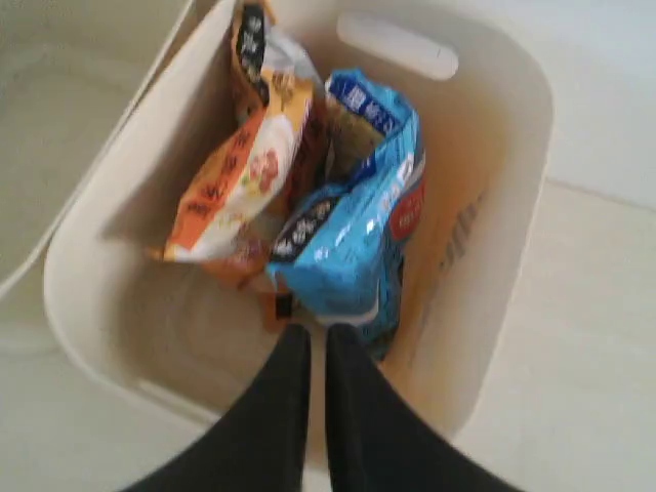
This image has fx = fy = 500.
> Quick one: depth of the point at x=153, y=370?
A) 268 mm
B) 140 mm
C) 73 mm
A
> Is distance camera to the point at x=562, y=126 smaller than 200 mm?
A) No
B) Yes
A
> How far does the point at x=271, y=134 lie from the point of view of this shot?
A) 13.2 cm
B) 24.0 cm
B
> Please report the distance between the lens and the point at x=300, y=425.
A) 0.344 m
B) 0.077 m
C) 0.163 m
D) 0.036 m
B
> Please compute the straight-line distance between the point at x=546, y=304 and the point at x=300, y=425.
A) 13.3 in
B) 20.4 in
A
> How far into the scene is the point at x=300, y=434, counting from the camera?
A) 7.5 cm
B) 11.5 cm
A
